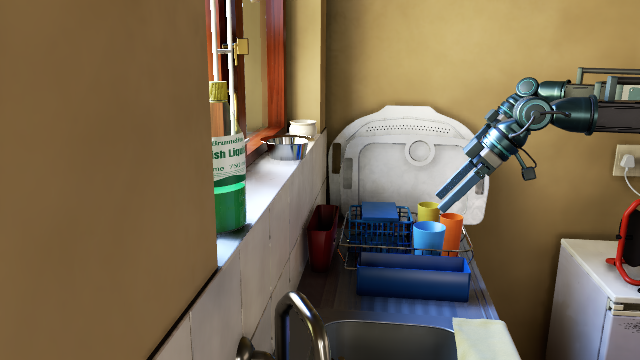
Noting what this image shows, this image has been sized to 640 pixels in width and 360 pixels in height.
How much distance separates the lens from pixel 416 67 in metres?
1.853

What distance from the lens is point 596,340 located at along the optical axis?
1.574m

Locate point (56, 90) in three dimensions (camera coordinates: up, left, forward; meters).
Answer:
(0.061, 0.180, 0.342)

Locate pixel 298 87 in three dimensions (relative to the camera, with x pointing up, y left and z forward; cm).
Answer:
(32.7, 7.6, 176.7)

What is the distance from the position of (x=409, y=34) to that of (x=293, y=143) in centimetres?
69.6

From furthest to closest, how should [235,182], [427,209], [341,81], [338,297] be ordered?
[341,81] > [427,209] > [338,297] > [235,182]

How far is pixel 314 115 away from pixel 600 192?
3.660 feet

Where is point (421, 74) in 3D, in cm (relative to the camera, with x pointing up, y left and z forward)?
(39.2, -37.7, 185.7)

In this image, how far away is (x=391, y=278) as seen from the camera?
1.297 meters

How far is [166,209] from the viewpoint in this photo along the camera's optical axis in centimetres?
52.6

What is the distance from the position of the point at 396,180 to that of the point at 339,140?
0.869ft

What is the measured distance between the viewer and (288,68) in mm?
1754

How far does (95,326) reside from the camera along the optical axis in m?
0.400

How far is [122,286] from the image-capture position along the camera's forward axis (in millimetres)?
441

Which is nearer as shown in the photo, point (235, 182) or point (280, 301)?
point (280, 301)

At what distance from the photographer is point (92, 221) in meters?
0.391

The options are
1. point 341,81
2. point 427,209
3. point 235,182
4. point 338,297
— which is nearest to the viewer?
point 235,182

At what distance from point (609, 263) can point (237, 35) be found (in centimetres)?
138.3

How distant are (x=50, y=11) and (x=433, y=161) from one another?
165.0cm

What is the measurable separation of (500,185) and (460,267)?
0.674 m

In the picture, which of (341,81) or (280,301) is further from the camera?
(341,81)

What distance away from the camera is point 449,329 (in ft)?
3.829

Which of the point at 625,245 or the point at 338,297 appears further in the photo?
the point at 625,245
